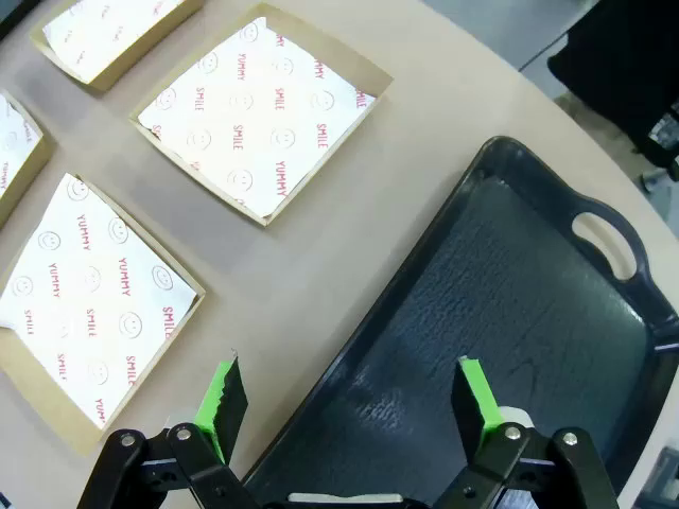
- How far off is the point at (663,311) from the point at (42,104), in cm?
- Around 60.1 cm, point to point.
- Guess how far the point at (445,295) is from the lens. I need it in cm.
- Close to 25.9 cm.
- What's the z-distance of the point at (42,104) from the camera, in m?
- It's about 0.248 m away.
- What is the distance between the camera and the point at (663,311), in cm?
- Its depth is about 27.2 cm.
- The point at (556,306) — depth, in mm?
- The depth is 271 mm.
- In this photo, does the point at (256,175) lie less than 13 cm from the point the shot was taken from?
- No
